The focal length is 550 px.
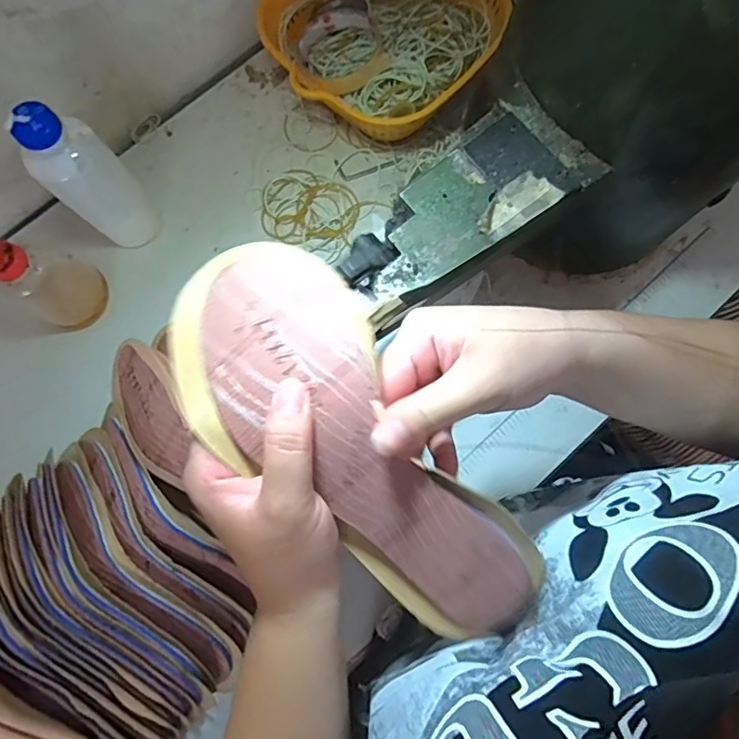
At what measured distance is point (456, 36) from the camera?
19.84 inches

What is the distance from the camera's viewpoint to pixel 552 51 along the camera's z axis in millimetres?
327

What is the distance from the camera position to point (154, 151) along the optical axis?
0.554m

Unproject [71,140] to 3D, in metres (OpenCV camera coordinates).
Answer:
(-0.221, -0.170, 0.403)

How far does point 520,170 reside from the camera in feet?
1.152

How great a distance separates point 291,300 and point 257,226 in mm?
293

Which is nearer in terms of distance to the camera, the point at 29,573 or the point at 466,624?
the point at 466,624

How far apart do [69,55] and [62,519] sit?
0.381 m

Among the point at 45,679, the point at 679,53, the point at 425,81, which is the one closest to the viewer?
the point at 679,53

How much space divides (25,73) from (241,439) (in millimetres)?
378

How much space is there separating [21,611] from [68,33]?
453 millimetres

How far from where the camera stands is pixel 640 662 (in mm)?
226

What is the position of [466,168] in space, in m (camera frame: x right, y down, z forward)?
(0.065, -0.134, 0.355)

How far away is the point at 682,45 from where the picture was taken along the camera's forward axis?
0.843ft

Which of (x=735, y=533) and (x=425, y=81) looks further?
(x=425, y=81)

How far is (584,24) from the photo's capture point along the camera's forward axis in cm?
28.9

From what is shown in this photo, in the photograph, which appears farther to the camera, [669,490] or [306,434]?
[669,490]

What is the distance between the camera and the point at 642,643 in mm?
226

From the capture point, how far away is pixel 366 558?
306 mm

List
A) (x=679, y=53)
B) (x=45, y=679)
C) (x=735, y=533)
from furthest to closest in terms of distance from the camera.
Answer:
(x=45, y=679) > (x=679, y=53) > (x=735, y=533)

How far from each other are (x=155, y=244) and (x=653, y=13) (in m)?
0.457

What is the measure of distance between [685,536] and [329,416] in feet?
0.552

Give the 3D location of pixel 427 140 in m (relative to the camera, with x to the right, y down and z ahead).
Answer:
(0.060, -0.237, 0.547)
